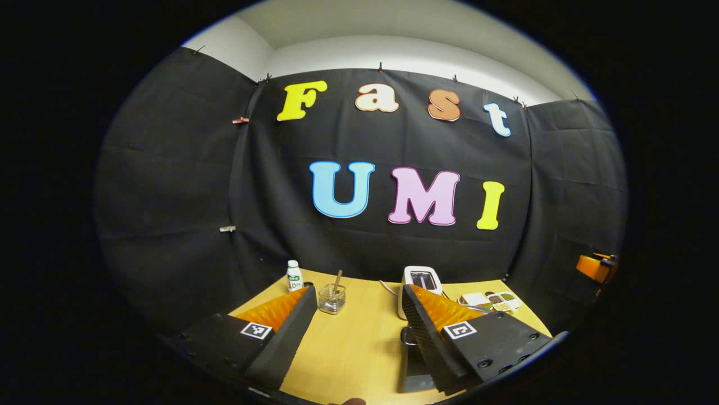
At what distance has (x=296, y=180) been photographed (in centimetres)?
93.5

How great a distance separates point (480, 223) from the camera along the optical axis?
35.53 inches

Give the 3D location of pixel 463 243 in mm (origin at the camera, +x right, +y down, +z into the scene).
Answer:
(574, 245, 920)

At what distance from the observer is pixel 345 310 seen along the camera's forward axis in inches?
23.25

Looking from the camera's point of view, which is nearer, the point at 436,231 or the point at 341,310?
the point at 341,310

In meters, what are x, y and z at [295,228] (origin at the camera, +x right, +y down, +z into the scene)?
(-0.379, 0.137, 0.959)

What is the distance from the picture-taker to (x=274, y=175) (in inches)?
36.73

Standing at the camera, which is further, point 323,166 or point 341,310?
point 323,166

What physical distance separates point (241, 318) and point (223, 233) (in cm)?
110.3

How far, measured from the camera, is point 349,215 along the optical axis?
94.1 cm

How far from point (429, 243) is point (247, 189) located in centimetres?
112.9

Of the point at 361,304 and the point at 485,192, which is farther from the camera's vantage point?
the point at 485,192

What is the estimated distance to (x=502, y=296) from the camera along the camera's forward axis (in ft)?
1.791

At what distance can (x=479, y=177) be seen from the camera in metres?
0.880

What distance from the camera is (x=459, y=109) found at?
2.762 ft

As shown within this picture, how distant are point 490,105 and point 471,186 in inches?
28.23

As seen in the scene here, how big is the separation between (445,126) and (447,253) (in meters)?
0.823
